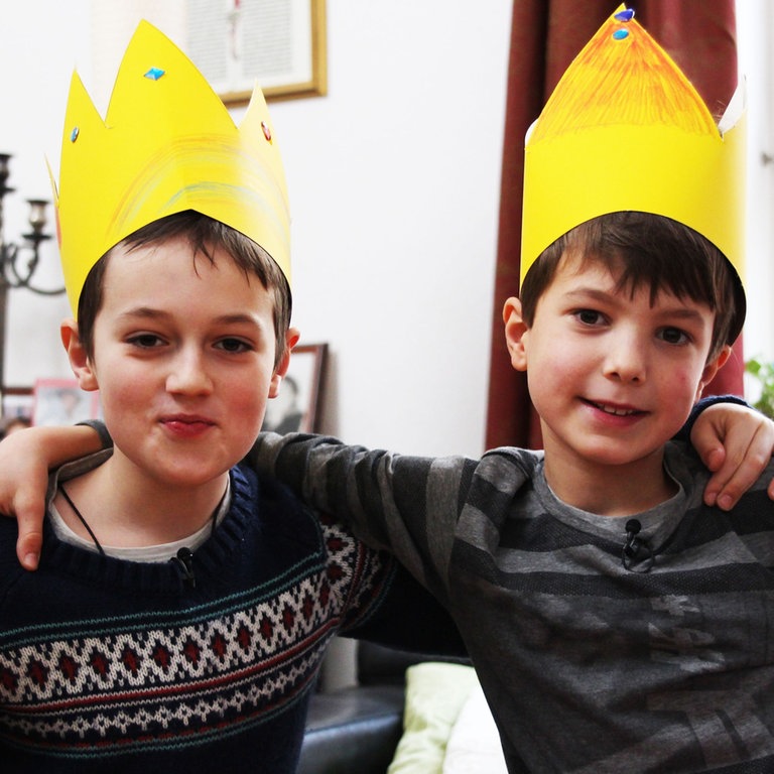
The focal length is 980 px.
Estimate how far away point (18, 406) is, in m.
2.848
